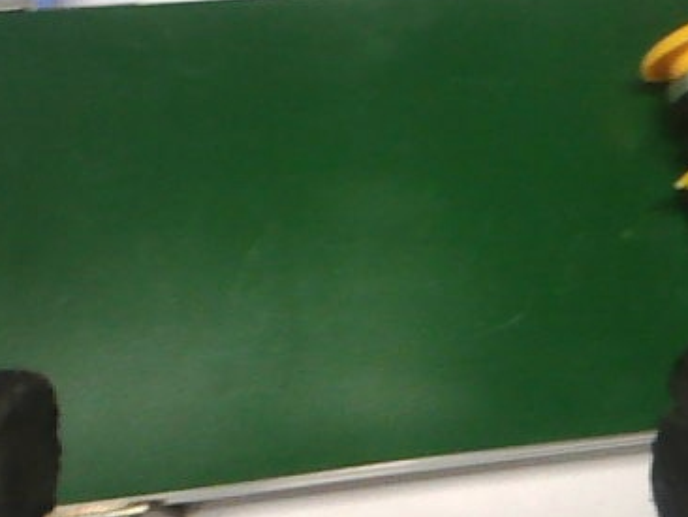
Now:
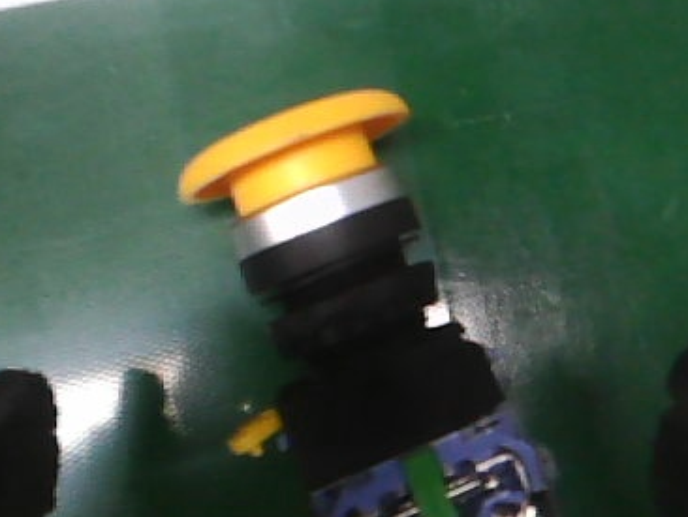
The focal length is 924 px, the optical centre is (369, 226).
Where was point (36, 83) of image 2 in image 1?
[345, 30]
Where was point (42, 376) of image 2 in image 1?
on the gripper
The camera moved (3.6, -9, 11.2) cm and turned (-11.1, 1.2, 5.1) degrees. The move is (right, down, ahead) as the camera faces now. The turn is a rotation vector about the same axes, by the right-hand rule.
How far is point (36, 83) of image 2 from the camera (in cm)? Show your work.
In image 1: (345, 30)
Lens distortion: small
With the camera's turn undone = (345, 30) rotated by (11.1, -1.2, -5.1) degrees = (297, -164)
Parallax in x = 297 - 36 = 261 px
Pixels from centre = 297 - 369 = -72 px
Depth = (focal length · move right - pixels from centre · move ahead) / parallax = (924 · 3.6 - (-72) · 11.2) / 261 = (3326.4 - (-806.4)) / 261 = 4132.8 / 261 = 15.8 cm
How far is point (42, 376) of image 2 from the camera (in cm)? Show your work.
In image 1: it moves with the camera, so can't triangulate
Estimated depth ≈ 10.7 cm
